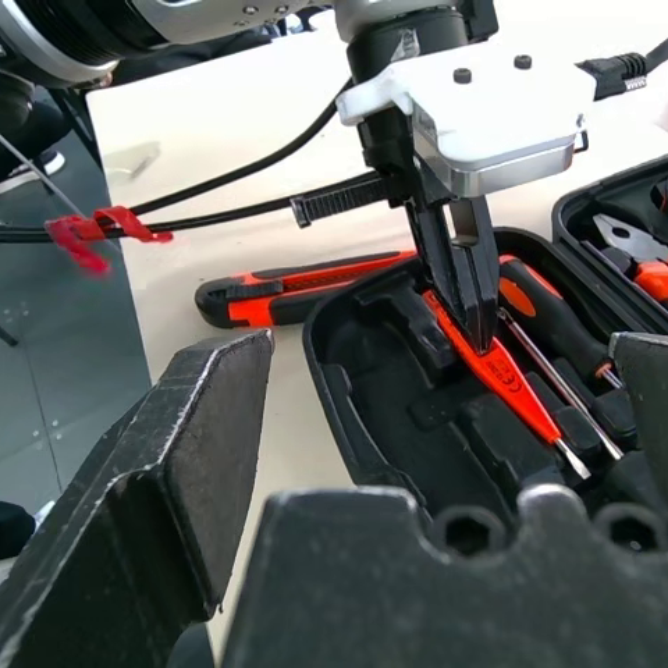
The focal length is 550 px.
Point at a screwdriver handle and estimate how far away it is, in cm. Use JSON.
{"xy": [542, 309], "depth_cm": 26.3}
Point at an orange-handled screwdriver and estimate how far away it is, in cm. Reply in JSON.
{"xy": [494, 368], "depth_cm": 24.5}
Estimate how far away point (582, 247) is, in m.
0.280
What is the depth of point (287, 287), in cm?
29.1
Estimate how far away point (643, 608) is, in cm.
4.3
